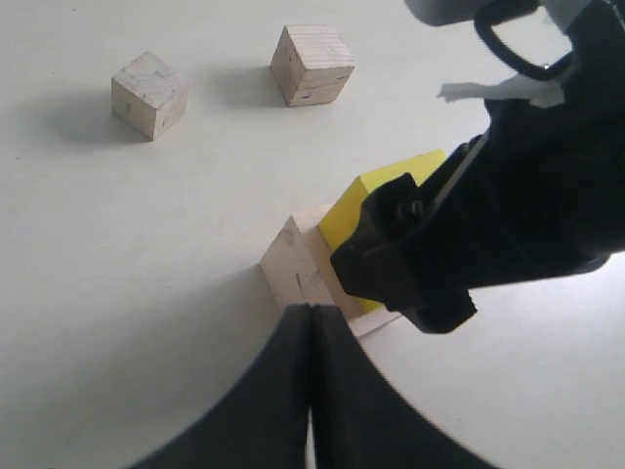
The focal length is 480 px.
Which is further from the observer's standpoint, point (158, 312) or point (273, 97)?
point (273, 97)

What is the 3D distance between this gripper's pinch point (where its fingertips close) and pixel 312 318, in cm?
1.6

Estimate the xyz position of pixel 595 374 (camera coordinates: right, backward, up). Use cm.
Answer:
(24.2, -41.3, -13.8)

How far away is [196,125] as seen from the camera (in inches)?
15.39

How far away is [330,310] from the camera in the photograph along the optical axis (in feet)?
0.367

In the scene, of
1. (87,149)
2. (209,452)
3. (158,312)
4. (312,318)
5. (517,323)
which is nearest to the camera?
(209,452)

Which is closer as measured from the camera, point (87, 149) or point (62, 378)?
point (62, 378)

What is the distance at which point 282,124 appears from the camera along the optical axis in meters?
0.423

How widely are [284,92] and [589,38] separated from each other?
32.6 centimetres

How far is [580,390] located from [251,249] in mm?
295

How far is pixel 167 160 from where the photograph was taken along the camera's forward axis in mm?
367

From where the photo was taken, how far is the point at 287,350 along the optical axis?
0.301ft

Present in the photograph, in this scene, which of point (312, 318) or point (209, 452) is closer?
point (209, 452)

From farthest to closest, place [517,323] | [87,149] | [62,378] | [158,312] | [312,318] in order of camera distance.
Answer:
[517,323] → [87,149] → [158,312] → [62,378] → [312,318]

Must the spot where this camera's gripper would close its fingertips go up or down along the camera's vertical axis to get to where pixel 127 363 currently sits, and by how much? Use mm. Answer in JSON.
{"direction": "down", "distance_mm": 60}

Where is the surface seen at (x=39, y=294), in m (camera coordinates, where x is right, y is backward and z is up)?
(-0.164, -0.294, -0.050)

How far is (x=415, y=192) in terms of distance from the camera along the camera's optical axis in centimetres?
21.1

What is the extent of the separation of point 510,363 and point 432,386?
0.078m

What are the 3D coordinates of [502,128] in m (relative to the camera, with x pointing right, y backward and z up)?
(0.063, -0.158, 0.027)

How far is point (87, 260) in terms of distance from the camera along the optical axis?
31.3 cm

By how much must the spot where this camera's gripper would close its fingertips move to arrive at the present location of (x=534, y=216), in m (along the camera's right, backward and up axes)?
(0.069, -0.034, 0.031)

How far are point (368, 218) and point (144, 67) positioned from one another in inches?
8.95

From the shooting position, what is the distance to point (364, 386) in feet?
0.263

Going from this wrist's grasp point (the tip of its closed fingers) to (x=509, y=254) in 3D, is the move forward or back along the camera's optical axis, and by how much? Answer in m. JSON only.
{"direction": "forward", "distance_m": 0.041}

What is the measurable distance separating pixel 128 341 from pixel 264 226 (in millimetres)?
125

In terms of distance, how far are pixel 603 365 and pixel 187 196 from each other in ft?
1.243

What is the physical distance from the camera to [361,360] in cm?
8.9
